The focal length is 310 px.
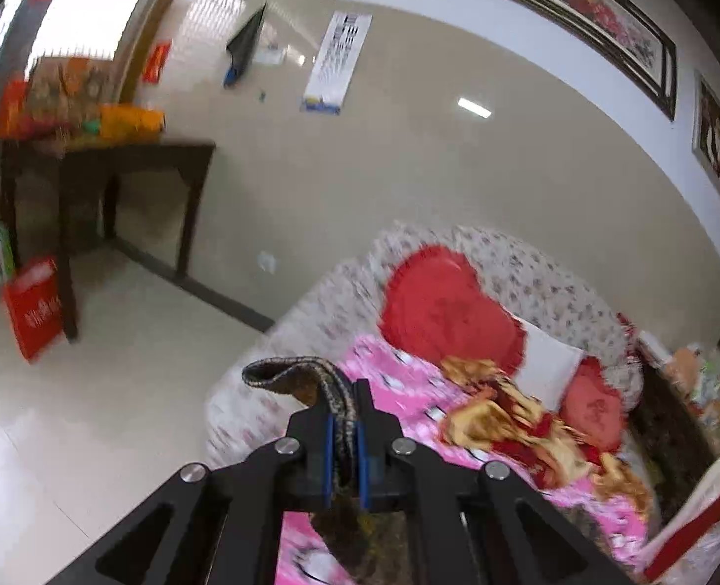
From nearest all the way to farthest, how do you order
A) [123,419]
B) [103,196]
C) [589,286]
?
[123,419] < [589,286] < [103,196]

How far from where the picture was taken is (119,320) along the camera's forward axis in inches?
41.99

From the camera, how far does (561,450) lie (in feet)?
1.451

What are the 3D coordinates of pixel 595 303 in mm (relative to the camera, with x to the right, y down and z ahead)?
(892, 28, 888)

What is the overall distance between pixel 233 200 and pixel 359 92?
0.769 meters

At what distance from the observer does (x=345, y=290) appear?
960 millimetres

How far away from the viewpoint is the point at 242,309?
4.957 feet

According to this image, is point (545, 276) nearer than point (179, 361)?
Yes

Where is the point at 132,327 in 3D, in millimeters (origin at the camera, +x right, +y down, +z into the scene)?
(-1023, 146, 1083)

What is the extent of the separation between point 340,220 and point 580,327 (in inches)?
41.41

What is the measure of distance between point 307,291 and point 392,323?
0.668 meters

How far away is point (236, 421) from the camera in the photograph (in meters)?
0.420

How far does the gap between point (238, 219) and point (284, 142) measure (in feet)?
1.446

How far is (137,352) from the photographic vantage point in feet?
3.268

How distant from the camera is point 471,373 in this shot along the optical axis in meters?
0.660

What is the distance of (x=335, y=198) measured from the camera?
1.232 m

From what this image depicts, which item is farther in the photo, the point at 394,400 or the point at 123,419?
the point at 123,419

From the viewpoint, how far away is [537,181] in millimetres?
1015

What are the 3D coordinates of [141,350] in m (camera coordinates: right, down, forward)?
(-0.914, 0.235, 1.012)

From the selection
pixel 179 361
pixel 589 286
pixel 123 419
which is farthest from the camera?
pixel 179 361

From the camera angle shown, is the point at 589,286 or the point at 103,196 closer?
the point at 589,286

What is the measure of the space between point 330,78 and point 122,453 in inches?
63.65

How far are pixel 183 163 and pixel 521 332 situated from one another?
1483 mm
